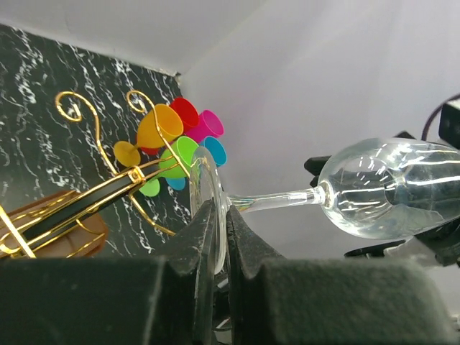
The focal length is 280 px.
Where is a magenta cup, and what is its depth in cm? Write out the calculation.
Location: (210, 126)
Edges: (198, 123), (217, 137)
Apparent span = sqrt((217 - 198)**2 + (137 - 123)**2) = 24 px
Actual span ~ 6.5 cm
Distance from the camera = focal length * actual span / apparent span = 280 * 6.5 / 24 = 75.8 cm
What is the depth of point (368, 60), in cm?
73.9
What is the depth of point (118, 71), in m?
0.830
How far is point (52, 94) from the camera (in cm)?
61.9
